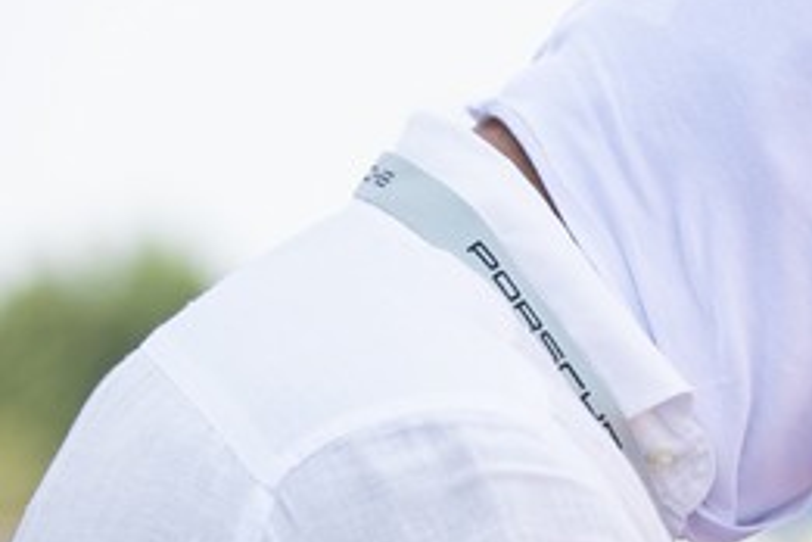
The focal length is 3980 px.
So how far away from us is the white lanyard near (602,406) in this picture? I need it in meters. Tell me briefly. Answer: 1.28 meters, roughly.
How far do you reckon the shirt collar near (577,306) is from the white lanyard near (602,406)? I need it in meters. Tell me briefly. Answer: Looks like 0.03 meters.
